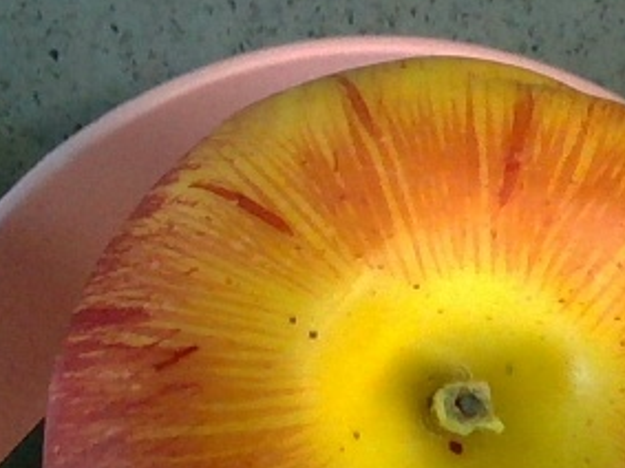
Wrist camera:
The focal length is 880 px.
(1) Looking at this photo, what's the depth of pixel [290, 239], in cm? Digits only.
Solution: 6.9
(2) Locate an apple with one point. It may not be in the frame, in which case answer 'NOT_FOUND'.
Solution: [462, 402]
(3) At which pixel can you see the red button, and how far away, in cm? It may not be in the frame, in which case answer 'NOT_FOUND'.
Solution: NOT_FOUND
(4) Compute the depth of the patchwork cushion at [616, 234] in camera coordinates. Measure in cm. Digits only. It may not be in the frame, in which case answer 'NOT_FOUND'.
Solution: NOT_FOUND
